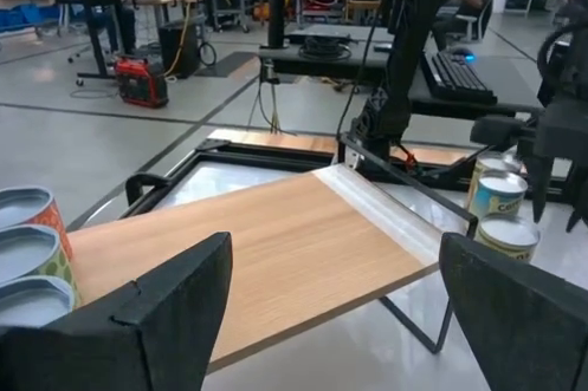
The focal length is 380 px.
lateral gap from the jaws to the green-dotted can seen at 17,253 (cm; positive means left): 20.6
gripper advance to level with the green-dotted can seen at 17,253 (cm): 13.0
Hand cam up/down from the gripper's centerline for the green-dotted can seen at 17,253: down
